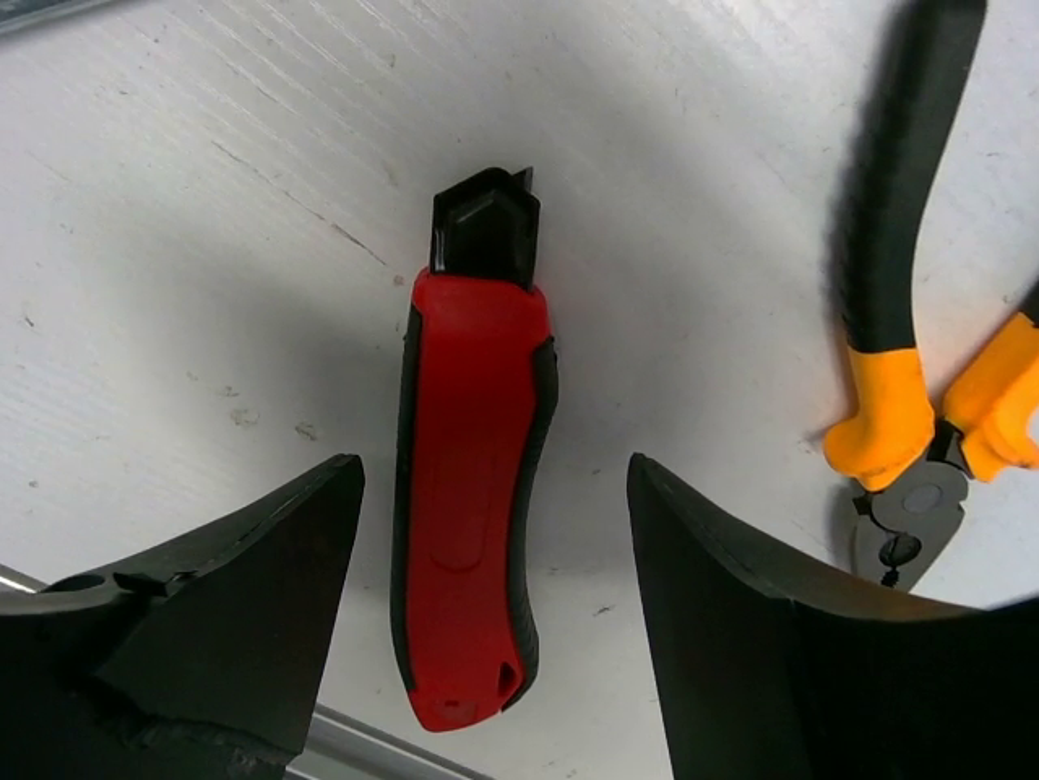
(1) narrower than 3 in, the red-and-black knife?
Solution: yep
